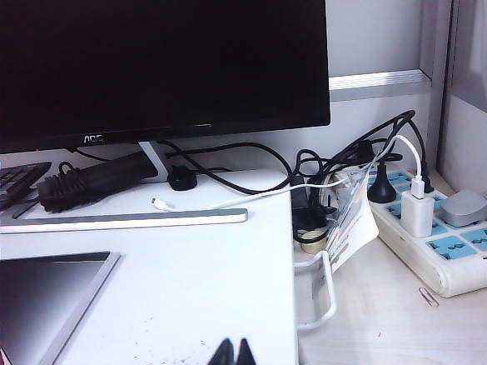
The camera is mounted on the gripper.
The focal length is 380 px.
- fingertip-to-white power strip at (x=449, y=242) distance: 34 centimetres.
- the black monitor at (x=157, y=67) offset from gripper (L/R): Left by 12 centimetres.
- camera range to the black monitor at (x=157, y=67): 41 centimetres.
